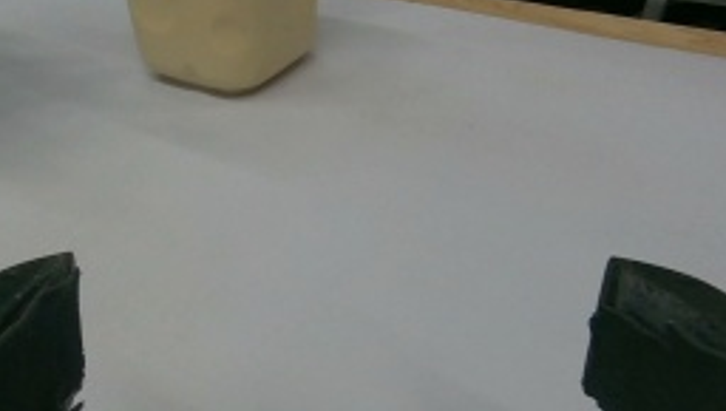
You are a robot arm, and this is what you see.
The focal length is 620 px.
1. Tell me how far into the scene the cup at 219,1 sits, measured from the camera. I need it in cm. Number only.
29.1
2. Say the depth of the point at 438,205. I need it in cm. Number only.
25.1
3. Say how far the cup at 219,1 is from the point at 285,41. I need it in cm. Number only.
4.8
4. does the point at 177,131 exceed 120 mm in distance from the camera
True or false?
True
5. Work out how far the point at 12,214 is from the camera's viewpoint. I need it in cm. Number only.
23.9
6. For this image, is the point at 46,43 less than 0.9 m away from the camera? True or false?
True
